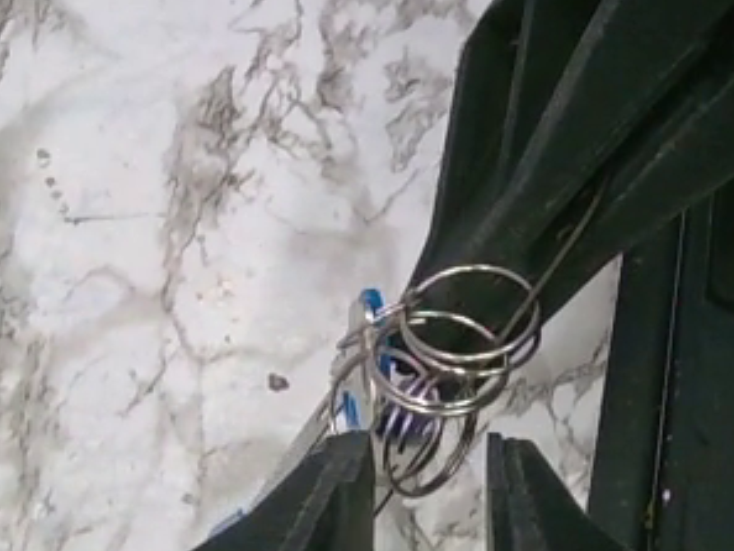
(1) What's the range from the camera to the spot at (33, 65)?
Solution: 493 millimeters.
(2) How far away from the viewer does the spot at (55, 408) sit?
Solution: 412 millimeters.
(3) How much extra depth does the spot at (619, 307) have over the spot at (564, 166)?
Solution: 285 millimeters.
